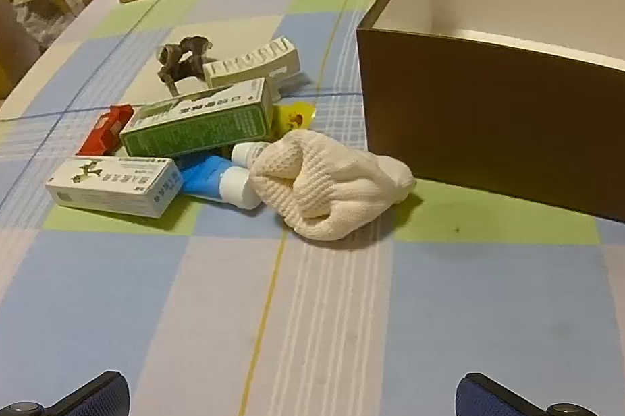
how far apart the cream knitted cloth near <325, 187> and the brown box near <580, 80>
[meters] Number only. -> 0.174
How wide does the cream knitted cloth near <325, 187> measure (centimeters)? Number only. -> 6.6
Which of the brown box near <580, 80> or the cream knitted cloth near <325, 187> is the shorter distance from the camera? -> brown box
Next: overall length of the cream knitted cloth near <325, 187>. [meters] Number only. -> 0.094
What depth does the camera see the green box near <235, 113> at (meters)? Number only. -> 0.367
